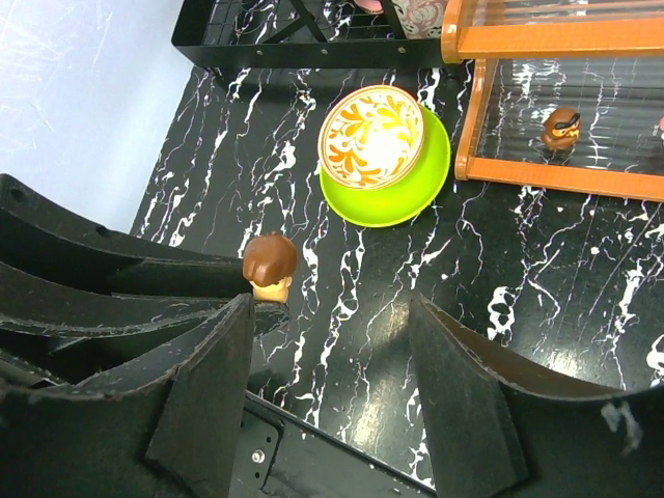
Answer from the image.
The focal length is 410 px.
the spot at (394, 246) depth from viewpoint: 44.3 centimeters
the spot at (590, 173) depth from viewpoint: 35.8 centimeters
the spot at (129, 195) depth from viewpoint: 64.3 centimeters
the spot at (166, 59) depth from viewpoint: 64.1 centimeters
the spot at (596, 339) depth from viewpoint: 35.1 centimeters
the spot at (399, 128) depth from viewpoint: 44.4 centimeters
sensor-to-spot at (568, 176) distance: 36.5 centimeters
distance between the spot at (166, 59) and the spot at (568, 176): 60.3 centimeters
